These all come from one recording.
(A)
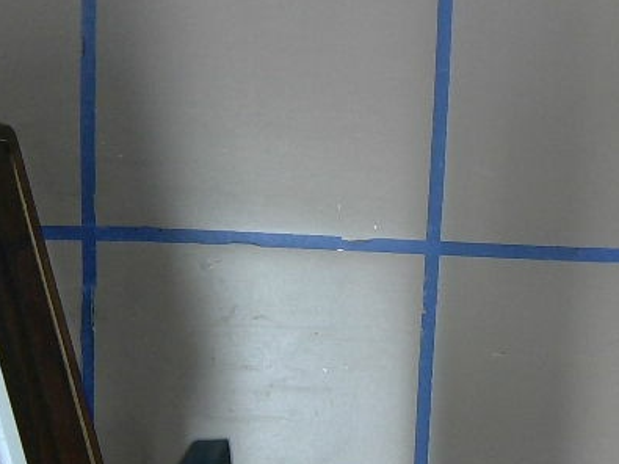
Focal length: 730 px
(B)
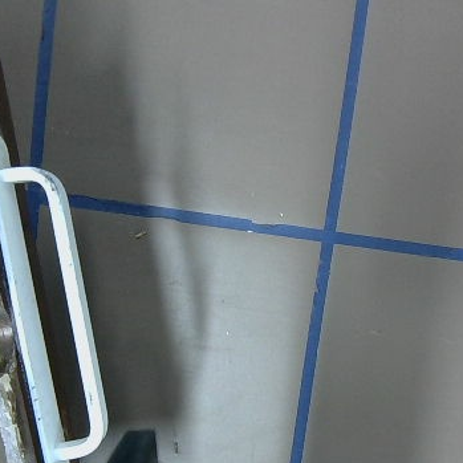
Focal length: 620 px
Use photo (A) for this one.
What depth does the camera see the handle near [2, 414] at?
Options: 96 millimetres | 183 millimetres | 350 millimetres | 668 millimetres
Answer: 350 millimetres
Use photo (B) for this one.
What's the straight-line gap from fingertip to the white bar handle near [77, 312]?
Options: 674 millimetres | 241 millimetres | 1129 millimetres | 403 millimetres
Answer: 241 millimetres
